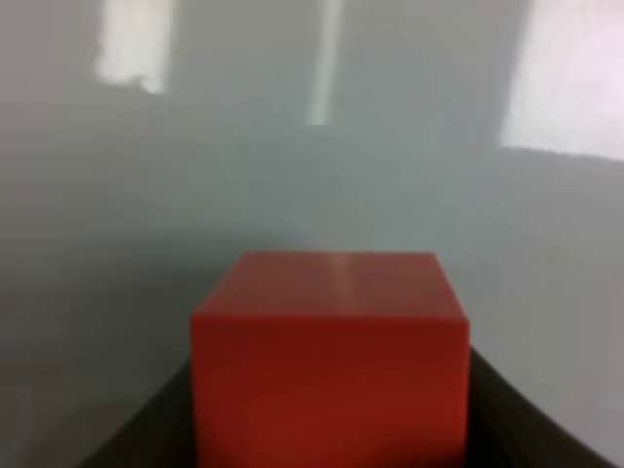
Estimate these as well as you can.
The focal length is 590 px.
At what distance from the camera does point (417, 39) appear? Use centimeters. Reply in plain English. Seen from the camera, point (417, 39) lies at a depth of 48.6cm.
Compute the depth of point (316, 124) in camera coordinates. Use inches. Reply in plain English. Point (316, 124) has a depth from the camera of 19.3in.
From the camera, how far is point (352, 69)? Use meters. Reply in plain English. Point (352, 69) has a depth from the camera of 0.485m.
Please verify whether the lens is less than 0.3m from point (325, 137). No
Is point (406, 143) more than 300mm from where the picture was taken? Yes
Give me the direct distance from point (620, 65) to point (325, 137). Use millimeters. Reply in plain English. Between point (620, 65) and point (325, 137), the distance is 256mm.
